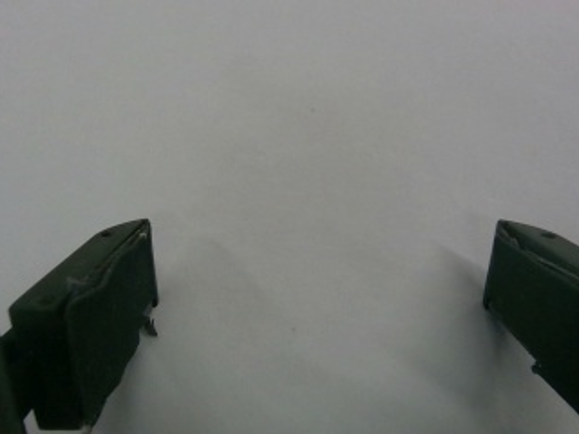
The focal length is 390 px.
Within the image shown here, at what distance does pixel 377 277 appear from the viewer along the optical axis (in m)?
0.105

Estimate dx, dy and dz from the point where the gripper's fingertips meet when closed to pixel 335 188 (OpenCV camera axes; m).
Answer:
(0.006, -0.015, 0.005)

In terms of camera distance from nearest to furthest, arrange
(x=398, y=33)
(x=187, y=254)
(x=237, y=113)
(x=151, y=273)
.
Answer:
(x=151, y=273), (x=187, y=254), (x=237, y=113), (x=398, y=33)

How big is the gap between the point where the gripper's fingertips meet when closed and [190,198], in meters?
0.039

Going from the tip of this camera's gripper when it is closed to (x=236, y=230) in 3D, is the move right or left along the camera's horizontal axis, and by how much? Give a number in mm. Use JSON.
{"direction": "left", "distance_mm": 23}

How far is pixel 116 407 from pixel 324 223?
0.226 ft

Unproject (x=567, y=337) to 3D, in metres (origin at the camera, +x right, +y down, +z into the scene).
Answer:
(0.045, 0.019, 0.063)

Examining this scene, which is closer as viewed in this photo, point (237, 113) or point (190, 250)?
point (190, 250)

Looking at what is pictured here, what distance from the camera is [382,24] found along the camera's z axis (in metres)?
0.155

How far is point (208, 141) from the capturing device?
12.5 cm

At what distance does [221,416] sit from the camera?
0.089m

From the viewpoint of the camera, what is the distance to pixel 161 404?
90 millimetres

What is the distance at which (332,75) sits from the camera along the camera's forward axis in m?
0.140

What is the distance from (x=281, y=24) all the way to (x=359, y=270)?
10.4cm

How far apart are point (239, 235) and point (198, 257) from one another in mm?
13

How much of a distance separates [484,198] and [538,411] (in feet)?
0.187

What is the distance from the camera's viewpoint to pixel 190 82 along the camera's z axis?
0.137m

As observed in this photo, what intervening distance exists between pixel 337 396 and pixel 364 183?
6.0 centimetres

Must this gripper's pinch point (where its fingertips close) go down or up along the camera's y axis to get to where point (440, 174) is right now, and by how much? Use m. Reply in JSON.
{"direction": "up", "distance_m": 0.019}

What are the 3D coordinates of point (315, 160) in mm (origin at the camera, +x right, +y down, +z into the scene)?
(8, -18, 122)

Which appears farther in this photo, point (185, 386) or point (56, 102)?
point (56, 102)

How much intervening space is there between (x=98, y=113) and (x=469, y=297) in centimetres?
12.7

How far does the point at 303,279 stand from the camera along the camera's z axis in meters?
0.104

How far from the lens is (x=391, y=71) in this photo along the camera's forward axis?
0.141 m

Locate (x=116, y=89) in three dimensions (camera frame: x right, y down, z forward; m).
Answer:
(-0.060, -0.044, 0.136)

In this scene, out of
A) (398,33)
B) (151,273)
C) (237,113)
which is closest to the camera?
(151,273)

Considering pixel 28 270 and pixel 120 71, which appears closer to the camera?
pixel 28 270
